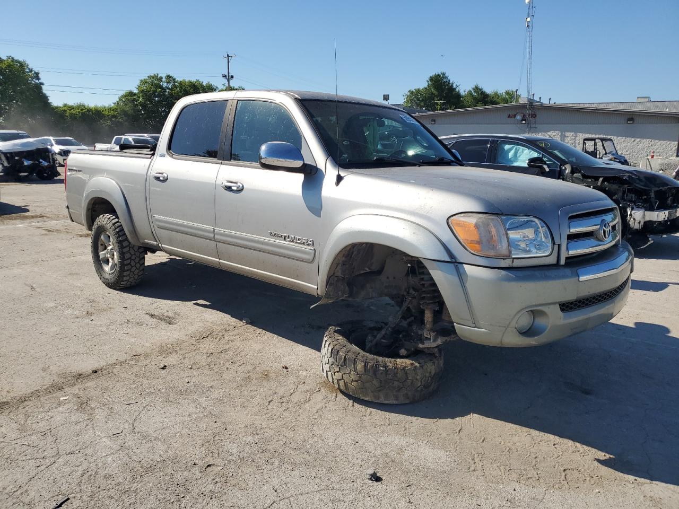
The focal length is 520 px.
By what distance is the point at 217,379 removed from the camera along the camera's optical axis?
11.6ft

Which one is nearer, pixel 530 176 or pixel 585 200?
pixel 585 200

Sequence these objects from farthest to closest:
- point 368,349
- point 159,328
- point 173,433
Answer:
1. point 159,328
2. point 368,349
3. point 173,433

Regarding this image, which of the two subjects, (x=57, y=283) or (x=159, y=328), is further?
(x=57, y=283)

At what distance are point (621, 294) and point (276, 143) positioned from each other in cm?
242

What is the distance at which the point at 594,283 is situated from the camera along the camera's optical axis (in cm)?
296

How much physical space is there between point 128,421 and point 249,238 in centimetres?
152

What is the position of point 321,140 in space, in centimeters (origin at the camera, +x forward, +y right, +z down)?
(362, -12, -80)

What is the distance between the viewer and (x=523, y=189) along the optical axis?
3.10m

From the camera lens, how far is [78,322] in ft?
15.0

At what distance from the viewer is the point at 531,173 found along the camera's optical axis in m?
7.76

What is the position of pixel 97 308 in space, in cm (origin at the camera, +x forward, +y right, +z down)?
(492, -231, 52)

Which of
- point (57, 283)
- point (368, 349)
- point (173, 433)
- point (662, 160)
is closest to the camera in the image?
point (173, 433)

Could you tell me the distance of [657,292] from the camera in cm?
579

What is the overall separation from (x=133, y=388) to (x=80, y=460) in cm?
80

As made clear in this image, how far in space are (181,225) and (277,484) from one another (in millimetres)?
2642

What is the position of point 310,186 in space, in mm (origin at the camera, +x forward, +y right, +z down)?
(3516, -197, -461)

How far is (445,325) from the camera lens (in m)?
3.23

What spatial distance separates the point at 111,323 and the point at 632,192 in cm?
742

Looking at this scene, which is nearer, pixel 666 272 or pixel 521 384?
pixel 521 384

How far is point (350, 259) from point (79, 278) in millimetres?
4005

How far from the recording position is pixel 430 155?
4242 millimetres

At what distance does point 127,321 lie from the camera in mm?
4625
